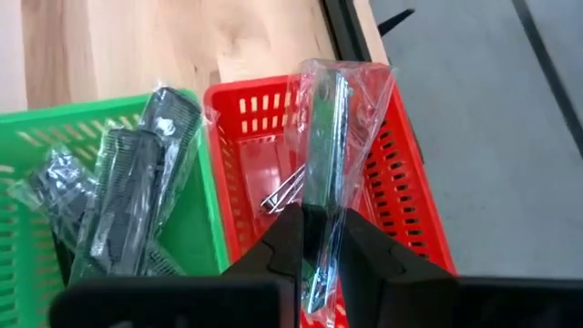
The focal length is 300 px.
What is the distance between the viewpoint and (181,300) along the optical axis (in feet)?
0.116

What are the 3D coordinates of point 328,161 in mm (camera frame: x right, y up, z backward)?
(12, 1, -96)

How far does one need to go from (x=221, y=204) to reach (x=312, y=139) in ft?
0.247

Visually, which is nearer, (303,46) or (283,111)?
(283,111)

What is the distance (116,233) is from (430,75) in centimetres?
132.5

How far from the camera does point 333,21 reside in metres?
0.239

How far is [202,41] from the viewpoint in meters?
0.232

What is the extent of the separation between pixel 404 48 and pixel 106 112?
1.307 meters

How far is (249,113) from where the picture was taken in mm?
189

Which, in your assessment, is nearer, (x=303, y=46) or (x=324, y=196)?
(x=324, y=196)

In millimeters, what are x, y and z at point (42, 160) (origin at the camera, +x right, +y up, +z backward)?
(-143, 3, -168)

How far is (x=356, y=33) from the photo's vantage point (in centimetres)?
23.1

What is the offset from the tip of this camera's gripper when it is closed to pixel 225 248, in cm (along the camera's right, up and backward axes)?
(-4.4, -2.2, -3.6)

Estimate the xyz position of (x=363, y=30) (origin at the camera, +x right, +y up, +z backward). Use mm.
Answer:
(58, 110, -241)

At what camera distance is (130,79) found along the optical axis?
0.712 ft

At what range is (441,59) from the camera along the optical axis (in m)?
1.255

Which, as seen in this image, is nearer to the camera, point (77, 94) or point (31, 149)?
point (31, 149)

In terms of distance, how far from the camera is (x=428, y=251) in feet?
0.566

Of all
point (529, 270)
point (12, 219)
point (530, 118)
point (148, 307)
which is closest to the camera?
point (148, 307)

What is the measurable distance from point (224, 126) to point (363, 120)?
0.118 m

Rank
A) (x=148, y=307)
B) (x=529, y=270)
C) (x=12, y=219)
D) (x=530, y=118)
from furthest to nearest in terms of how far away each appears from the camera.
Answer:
1. (x=530, y=118)
2. (x=529, y=270)
3. (x=12, y=219)
4. (x=148, y=307)

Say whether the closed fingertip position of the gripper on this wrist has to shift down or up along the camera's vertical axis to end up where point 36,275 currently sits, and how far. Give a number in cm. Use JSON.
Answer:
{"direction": "down", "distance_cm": 4.2}

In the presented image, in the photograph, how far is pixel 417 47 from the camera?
1.251 metres

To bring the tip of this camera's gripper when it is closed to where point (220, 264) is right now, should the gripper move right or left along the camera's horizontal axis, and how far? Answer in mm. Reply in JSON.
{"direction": "left", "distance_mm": 45}

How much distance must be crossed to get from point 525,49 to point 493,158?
1.957ft

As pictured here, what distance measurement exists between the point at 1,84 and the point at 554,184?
1.598 metres

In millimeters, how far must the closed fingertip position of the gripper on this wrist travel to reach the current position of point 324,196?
14
